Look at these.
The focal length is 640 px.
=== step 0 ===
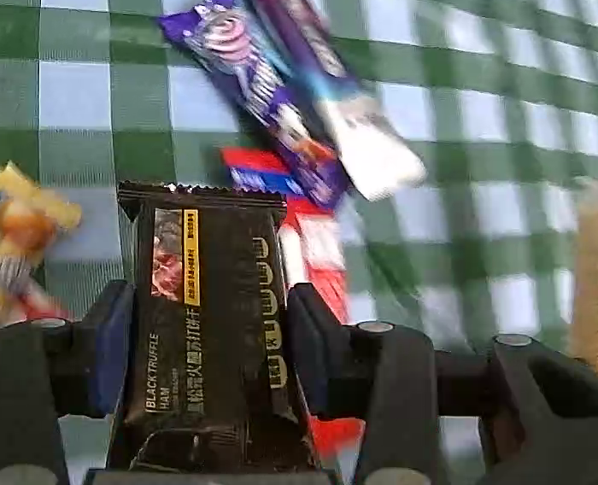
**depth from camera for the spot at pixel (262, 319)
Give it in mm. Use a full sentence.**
The estimated depth of the spot at pixel (262, 319) from the camera is 133 millimetres.

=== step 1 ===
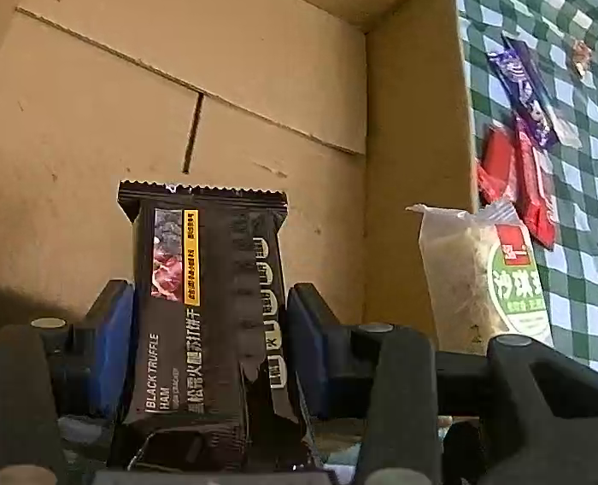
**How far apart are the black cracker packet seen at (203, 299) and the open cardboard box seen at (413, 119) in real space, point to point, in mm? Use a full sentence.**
In the real scene, the black cracker packet seen at (203, 299) and the open cardboard box seen at (413, 119) are separated by 329 millimetres, point to point.

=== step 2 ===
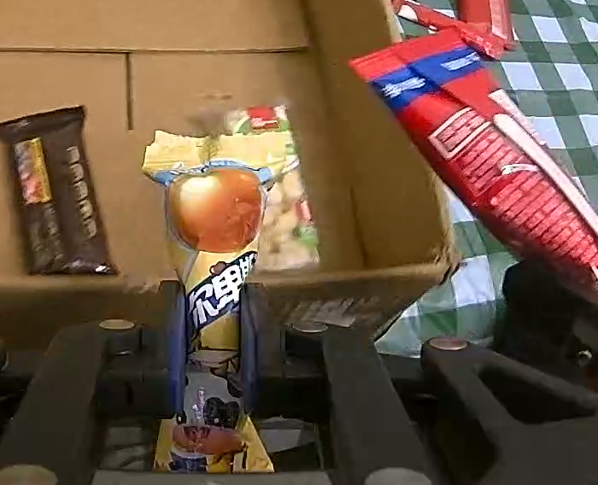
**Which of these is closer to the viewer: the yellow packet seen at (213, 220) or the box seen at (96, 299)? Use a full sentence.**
Measured from the camera, the closer of the yellow packet seen at (213, 220) and the box seen at (96, 299) is the yellow packet.

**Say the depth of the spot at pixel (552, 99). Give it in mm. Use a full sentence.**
From where the picture was taken, the spot at pixel (552, 99) is about 513 millimetres away.

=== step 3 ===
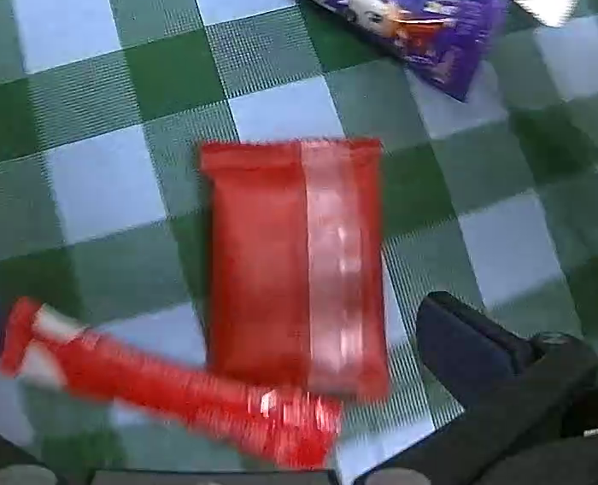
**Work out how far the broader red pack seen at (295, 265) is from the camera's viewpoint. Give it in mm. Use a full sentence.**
The camera sees the broader red pack seen at (295, 265) at a depth of 185 millimetres.

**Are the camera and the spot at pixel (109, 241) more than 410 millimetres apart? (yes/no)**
No

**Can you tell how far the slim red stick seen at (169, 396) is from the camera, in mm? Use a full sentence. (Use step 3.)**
The slim red stick seen at (169, 396) appears at a camera distance of 179 millimetres.

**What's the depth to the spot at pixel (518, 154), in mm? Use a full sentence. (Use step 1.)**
The distance between the lens and the spot at pixel (518, 154) is 608 millimetres.

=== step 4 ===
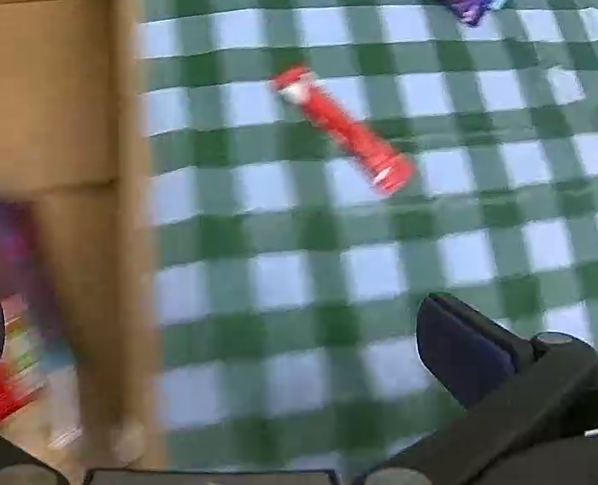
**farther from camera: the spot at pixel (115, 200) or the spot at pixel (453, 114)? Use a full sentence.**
Checking the spot at pixel (115, 200) against the spot at pixel (453, 114), the farther from the camera turns out to be the spot at pixel (453, 114).

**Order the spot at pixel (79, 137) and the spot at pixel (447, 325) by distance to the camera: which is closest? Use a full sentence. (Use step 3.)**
Depth-wise, of the spot at pixel (79, 137) and the spot at pixel (447, 325), the nearer is the spot at pixel (447, 325).

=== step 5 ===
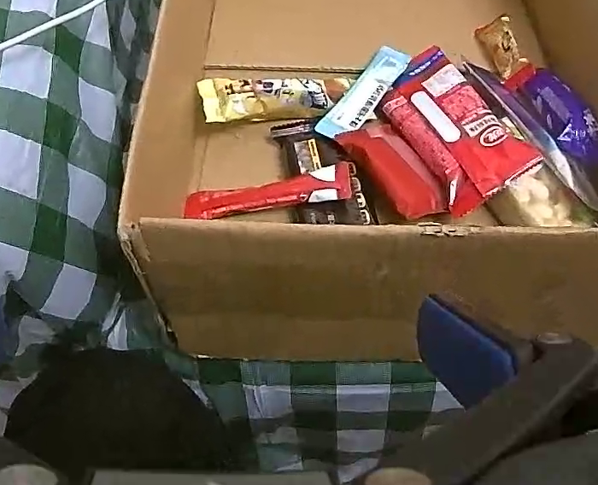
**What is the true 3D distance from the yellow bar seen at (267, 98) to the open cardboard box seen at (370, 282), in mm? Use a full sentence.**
The distance of the yellow bar seen at (267, 98) from the open cardboard box seen at (370, 282) is about 164 millimetres.

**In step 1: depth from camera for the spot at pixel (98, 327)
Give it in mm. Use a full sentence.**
The z-distance from the camera to the spot at pixel (98, 327) is 106 millimetres.

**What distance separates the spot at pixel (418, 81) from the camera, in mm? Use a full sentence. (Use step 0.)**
The distance between the lens and the spot at pixel (418, 81) is 356 millimetres.

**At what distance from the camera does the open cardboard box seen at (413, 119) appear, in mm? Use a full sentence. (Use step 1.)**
In camera coordinates, the open cardboard box seen at (413, 119) has a depth of 433 millimetres.

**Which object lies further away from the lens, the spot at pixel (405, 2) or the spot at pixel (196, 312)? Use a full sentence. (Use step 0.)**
Of the spot at pixel (405, 2) and the spot at pixel (196, 312), the more distant from the viewpoint is the spot at pixel (405, 2).

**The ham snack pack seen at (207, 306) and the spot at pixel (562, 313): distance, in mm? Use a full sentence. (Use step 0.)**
The distance from the ham snack pack seen at (207, 306) to the spot at pixel (562, 313) is 302 millimetres.

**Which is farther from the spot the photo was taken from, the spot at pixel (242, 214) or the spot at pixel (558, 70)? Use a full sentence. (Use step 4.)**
When the spot at pixel (242, 214) and the spot at pixel (558, 70) are compared by camera distance, the farther is the spot at pixel (558, 70).

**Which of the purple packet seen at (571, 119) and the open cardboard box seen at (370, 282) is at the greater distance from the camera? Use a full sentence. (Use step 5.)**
Of the purple packet seen at (571, 119) and the open cardboard box seen at (370, 282), the one farther from the camera is the purple packet.

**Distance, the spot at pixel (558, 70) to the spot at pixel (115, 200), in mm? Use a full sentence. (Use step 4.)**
Taking depth into account, the spot at pixel (558, 70) and the spot at pixel (115, 200) are 333 millimetres apart.

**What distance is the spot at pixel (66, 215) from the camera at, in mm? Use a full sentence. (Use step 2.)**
From the lens, the spot at pixel (66, 215) is about 332 millimetres away.

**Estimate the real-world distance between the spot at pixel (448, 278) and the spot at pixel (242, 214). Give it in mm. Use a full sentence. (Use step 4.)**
The spot at pixel (448, 278) and the spot at pixel (242, 214) are 130 millimetres apart.

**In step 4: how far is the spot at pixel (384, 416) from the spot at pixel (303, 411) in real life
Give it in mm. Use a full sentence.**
Taking depth into account, the spot at pixel (303, 411) and the spot at pixel (384, 416) are 45 millimetres apart.

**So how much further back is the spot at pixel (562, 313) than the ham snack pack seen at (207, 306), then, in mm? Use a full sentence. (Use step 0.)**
The distance from the camera to the spot at pixel (562, 313) exceeds that to the ham snack pack seen at (207, 306) by 238 millimetres.

